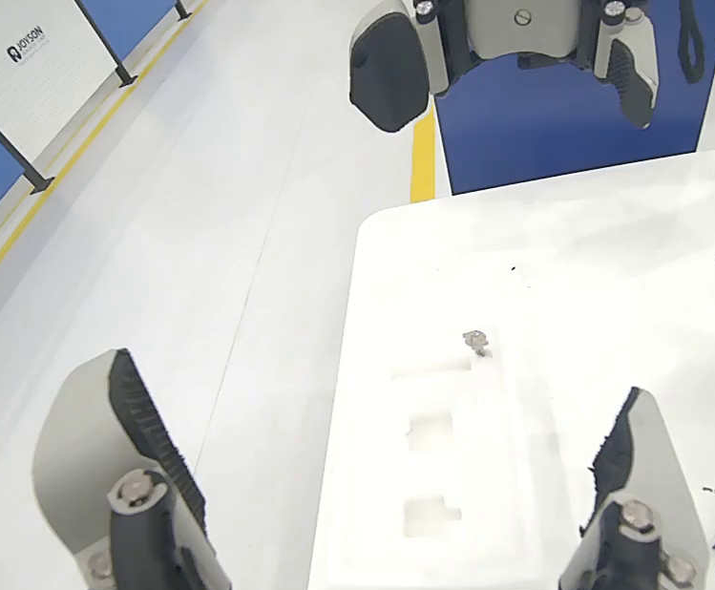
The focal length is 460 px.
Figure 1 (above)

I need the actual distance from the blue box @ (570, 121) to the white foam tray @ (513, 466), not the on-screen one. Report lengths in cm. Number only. 57
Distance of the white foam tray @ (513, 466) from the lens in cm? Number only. 41
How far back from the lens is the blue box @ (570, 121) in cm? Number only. 73
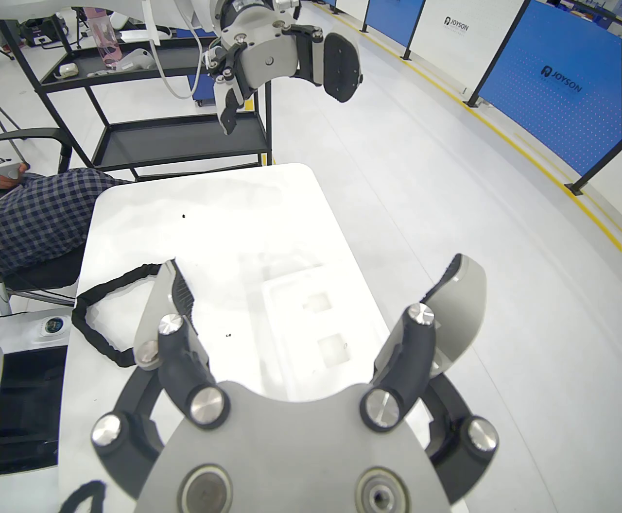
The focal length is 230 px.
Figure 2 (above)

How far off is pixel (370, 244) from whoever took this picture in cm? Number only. 132
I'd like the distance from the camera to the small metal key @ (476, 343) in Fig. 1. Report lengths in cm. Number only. 52
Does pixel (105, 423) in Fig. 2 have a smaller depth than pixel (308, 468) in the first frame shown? Yes
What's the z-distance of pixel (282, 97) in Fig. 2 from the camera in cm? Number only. 211
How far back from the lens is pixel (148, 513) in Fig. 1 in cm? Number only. 8
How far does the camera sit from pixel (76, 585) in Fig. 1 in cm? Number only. 115
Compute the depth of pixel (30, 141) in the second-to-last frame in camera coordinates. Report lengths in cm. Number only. 320
